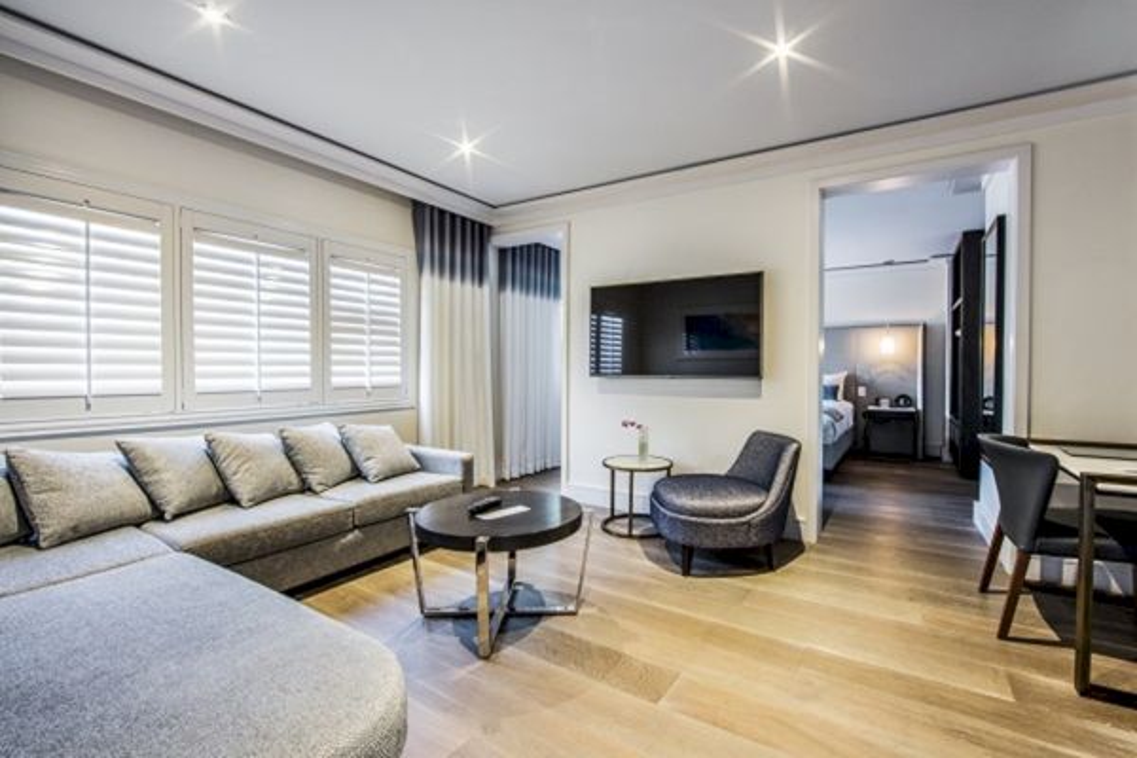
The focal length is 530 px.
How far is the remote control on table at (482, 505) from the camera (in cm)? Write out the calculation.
Edge pixels: (467, 512), (501, 498)
True size ≈ 18.5 cm
Size in pixels = sqrt((501 - 467)^2 + (512 - 498)^2) = 37 px
Depth = focal length * true size / size in pixels = 530 * 18.5 / 37 = 265.0 cm
